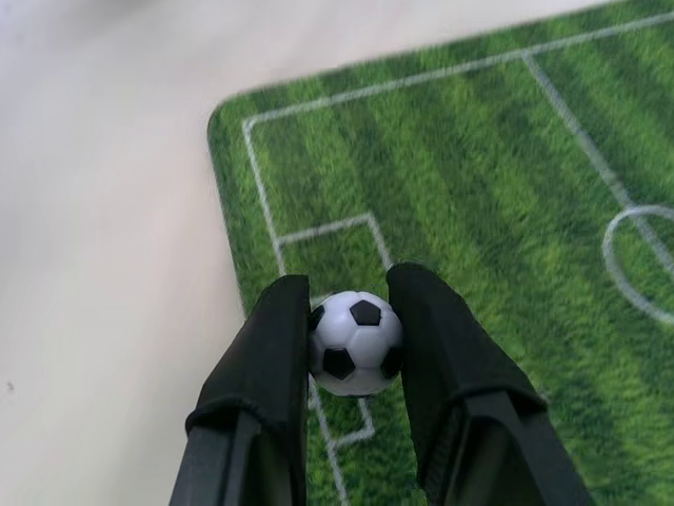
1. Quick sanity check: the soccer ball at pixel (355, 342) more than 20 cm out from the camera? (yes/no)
No.
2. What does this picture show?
It shows a black gripper with a miniature soccer ball between its fingers, above a green mat marked like a soccer field.
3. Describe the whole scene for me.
Two black gripper fingers reach in from the bottom of the view with a small black and white soccer ball between them. Below is a green mat printed like a soccer field with white lines. The mat lies on a plain pale surface.
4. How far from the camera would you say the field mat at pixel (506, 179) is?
About 14.0 cm.
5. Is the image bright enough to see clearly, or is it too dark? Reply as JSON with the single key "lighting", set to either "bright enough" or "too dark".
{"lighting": "bright enough"}
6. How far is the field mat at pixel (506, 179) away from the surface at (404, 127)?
About 4.0 cm.
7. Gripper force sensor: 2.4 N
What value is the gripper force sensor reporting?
The gripper force sensor reads 2.4 N.
